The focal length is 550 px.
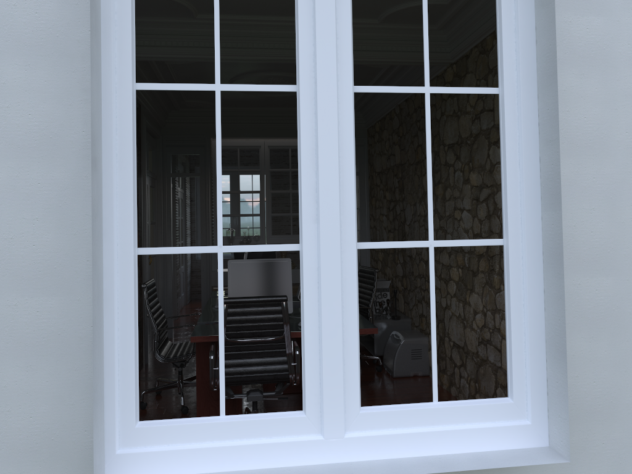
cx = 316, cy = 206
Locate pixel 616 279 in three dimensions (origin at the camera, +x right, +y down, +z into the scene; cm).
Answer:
(117, 28, 212)

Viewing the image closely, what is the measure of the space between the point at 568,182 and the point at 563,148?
132mm

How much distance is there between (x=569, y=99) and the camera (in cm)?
212

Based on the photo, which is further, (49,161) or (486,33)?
(486,33)

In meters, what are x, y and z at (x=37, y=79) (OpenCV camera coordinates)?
(-0.95, -0.43, 1.87)

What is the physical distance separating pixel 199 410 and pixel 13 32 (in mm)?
3053

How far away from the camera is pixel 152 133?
6689 mm

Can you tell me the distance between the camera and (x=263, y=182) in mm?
7769

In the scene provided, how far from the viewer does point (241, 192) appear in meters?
7.73

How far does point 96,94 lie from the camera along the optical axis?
5.58 ft

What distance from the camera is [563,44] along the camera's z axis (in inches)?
83.6

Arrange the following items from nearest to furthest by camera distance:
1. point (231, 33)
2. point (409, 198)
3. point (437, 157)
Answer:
point (231, 33), point (437, 157), point (409, 198)

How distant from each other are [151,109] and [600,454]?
545 cm

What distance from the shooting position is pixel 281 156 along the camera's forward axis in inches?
309

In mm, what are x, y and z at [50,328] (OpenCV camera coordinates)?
(-897, 413, 1849)

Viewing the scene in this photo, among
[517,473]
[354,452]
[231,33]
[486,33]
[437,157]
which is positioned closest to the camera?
[354,452]

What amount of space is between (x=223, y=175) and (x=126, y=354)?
607cm

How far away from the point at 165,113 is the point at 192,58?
2797 mm

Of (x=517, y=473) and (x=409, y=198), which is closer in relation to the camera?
(x=517, y=473)

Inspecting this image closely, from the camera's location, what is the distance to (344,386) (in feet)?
6.07

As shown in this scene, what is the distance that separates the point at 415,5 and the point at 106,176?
2761 mm

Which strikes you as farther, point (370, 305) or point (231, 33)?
point (370, 305)

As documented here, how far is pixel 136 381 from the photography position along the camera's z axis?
177 cm
